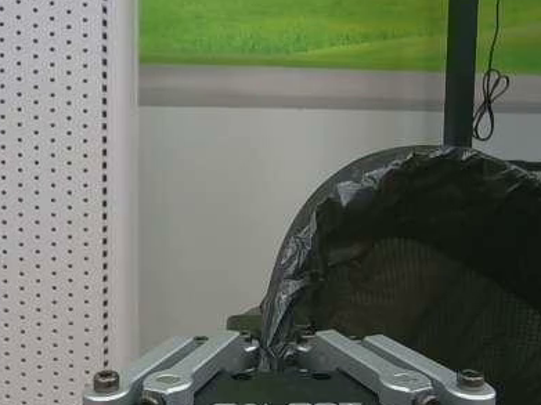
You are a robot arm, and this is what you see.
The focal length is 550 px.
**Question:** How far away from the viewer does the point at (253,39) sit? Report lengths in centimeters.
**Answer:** 112.6 centimeters.

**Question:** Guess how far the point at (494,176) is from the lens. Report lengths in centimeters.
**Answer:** 27.5 centimeters.

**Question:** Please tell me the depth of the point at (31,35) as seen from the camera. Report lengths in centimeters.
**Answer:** 56.1 centimeters.

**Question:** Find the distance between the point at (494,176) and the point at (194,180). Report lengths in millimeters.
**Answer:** 896 millimeters.

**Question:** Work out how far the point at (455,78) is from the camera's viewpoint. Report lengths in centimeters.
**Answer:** 106.8 centimeters.

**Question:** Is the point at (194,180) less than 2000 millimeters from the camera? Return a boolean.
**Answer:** True

